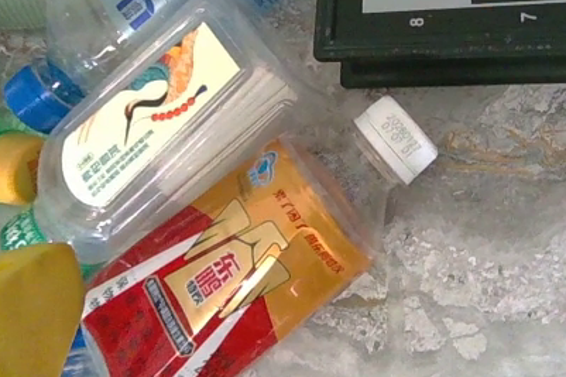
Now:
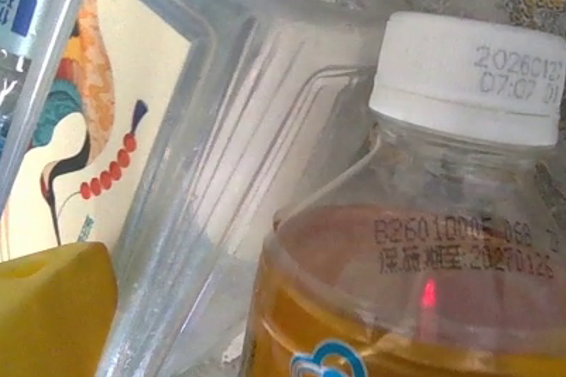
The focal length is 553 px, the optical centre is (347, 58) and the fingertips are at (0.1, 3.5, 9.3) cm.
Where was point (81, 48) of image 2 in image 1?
[179, 52]
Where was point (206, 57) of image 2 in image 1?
[243, 78]
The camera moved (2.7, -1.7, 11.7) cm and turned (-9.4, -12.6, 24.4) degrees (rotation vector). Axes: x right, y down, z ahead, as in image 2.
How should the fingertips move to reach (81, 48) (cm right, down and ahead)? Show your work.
Match in image 1: (179, 52)
Lens distortion: small
Without the rotation = (179, 52) rotated by (9.4, 12.6, -24.4) degrees = (295, 8)
Shift in x = 295 − 81 = 214 px
Pixels from centre = 295 − 347 = -52 px
Depth = (focal length × move right − pixels from centre × move ahead) ÷ shift = (553 × 2.7 − (-52) × 11.7) ÷ 214 = (1493.1 − (-608.4)) ÷ 214 = 2101.5 ÷ 214 = 9.8 cm
Right of the camera = (x − centre x) × depth ÷ focal length = (81 − 347) × 9.8 ÷ 553 = -4.7 cm
Down from the camera = (y − centre y) × depth ÷ focal length = (48 − 58) × 9.8 ÷ 553 = -0.2 cm
Offset = (right, down, depth) − fingertips = (-4.7, -0.2, 9.8) − (0.1, 3.5, 9.3) = (-4.8, -3.7, 0.5) cm
Would closing now pinch that exact spot? no
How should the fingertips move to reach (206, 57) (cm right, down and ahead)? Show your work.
Match in image 1: (243, 78)
Lens distortion: small
Without the rotation = (243, 78) rotated by (9.4, 12.6, -24.4) degrees = (361, 5)
Shift in x = 361 − 206 = 155 px
Pixels from centre = 361 − 347 = 14 px
Depth = (focal length × move right − pixels from centre × move ahead) ÷ shift = (553 × 2.7 − 14 × 11.7) ÷ 155 = (1493.1 − 163.8) ÷ 155 = 1329.3 ÷ 155 = 8.6 cm
Right of the camera = (x − centre x) × depth ÷ focal length = (206 − 347) × 8.6 ÷ 553 = -2.2 cm
Down from the camera = (y − centre y) × depth ÷ focal length = (57 − 58) × 8.6 ÷ 553 = 0.0 cm
Offset = (right, down, depth) − fingertips = (-2.2, 0.0, 8.6) − (0.1, 3.5, 9.3) = (-2.3, -3.5, -0.7) cm
Would closing now pinch that exact spot? no
